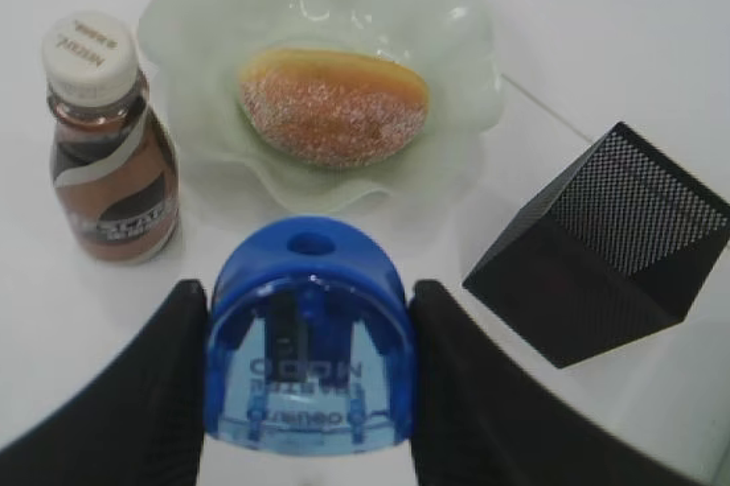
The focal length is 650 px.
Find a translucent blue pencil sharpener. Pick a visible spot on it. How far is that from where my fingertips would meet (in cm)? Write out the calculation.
Where the fingertips would meet: at (304, 298), depth ≈ 12.1 cm
Translucent blue pencil sharpener: at (312, 366), depth ≈ 10.6 cm
Forward = object depth − fingertip depth = 10.6 − 12.1 = -1.5 cm
Right of the fingertips ≈ 0.2 cm
Down from the fingertips ≈ 0.8 cm
Straight-line distance = √(forward² + right² + down²) = √((-1.5)² + 0.2² + 0.8²) = 1.7 cm
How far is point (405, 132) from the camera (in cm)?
38.6
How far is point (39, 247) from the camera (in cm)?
36.5
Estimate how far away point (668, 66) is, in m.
0.49
